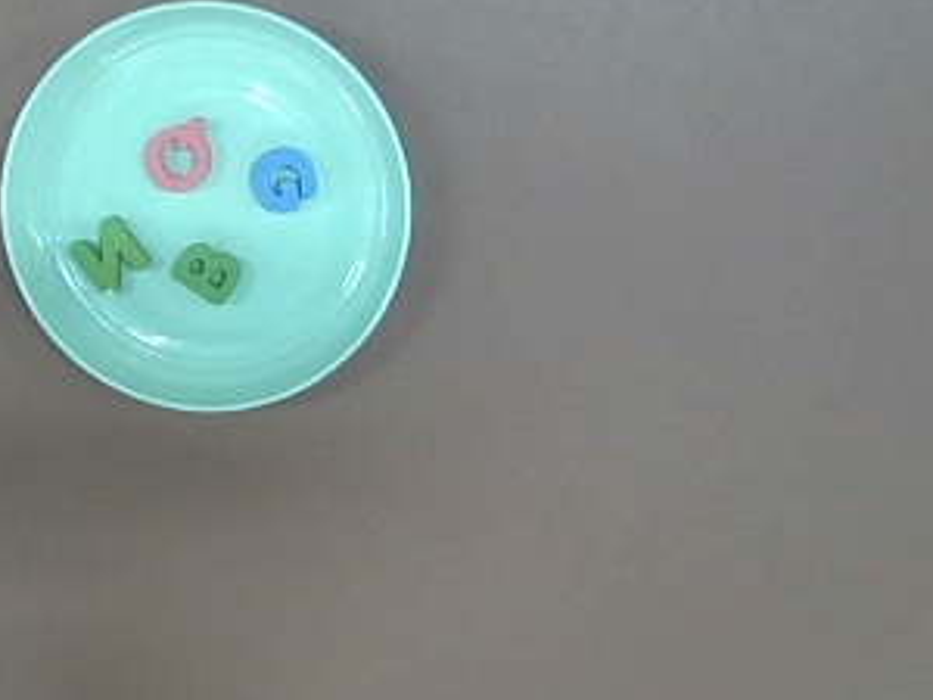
How wide is the plate seen at (206, 185), so I know how far to open the claw?
19.7 cm
Along the viewing direction, how far away is the plate seen at (206, 185)?
59.9 cm
